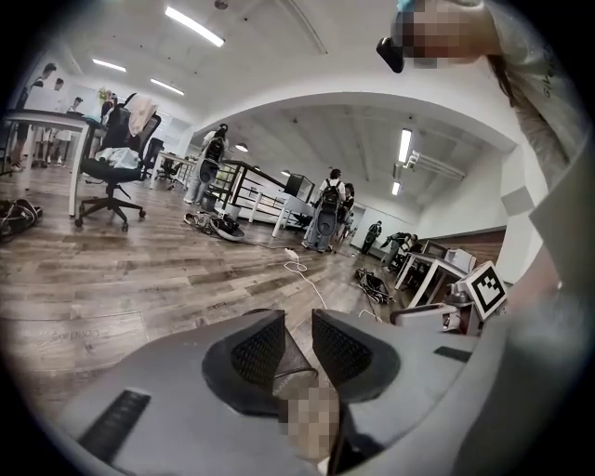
Question: What is the depth value of the surface at 344,126? Give it in m. Round it.
Answer: About 3.2 m.

Question: Let me know the depth of the surface at 263,262. Give it in m. Round it.
Answer: About 1.3 m.

Question: Is it the surface at 416,171 or the surface at 414,140 that's closer to the camera?
Answer: The surface at 414,140.

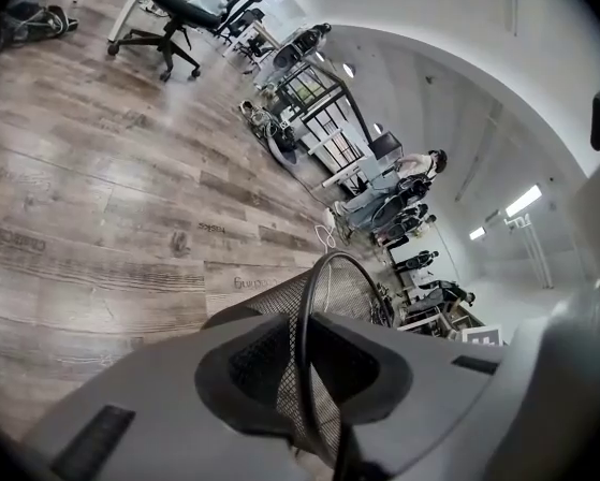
Question: What is the depth value of the surface at 322,131? Give it in m. Round it.
Answer: About 2.2 m.

Question: Let me know the depth of the surface at 228,213. Give it in m. Round it.
Answer: About 0.6 m.

Question: Is it the surface at 269,152 or the surface at 210,296 that's closer to the camera?
Answer: The surface at 210,296.

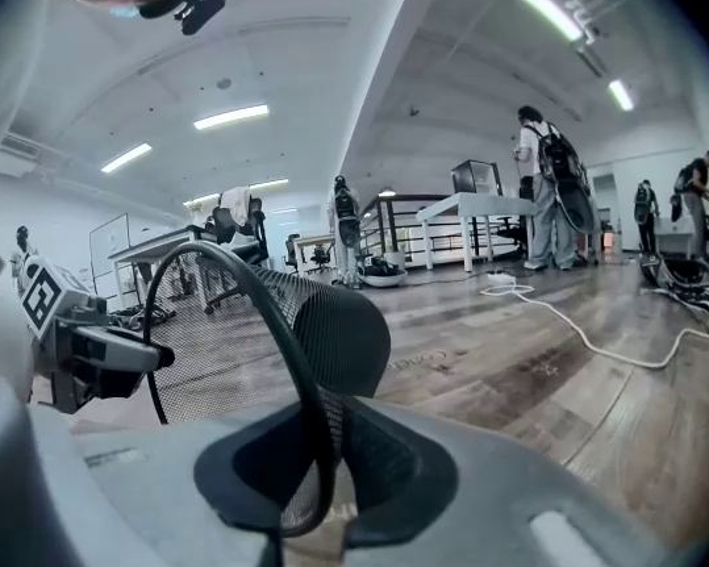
Question: What is the depth value of the surface at 301,174? Give it in m. Round it.
Answer: About 5.6 m.

Question: Let me know the depth of the surface at 365,269. Give it in m. Round it.
Answer: About 1.5 m.

Question: Is it the surface at 504,375 or the surface at 424,120 that's closer to the camera?
Answer: The surface at 504,375.

